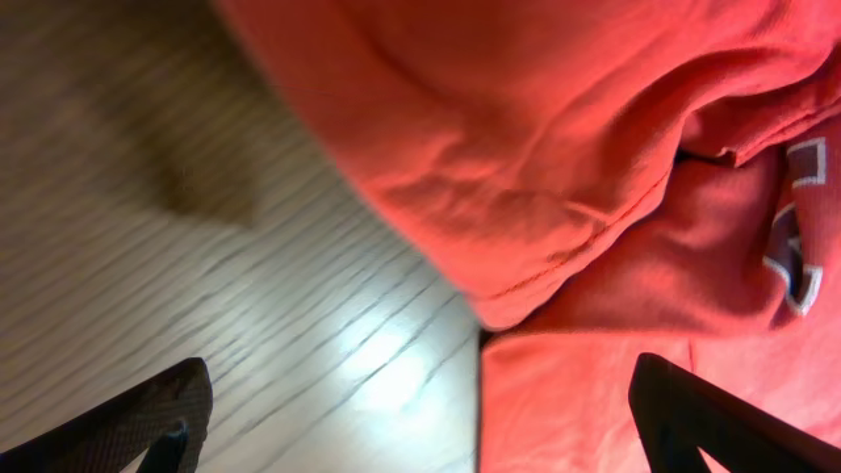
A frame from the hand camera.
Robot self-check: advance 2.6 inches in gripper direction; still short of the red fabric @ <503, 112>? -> no
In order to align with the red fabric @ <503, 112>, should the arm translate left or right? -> right
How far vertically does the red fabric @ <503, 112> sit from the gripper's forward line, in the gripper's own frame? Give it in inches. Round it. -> up: 2 inches
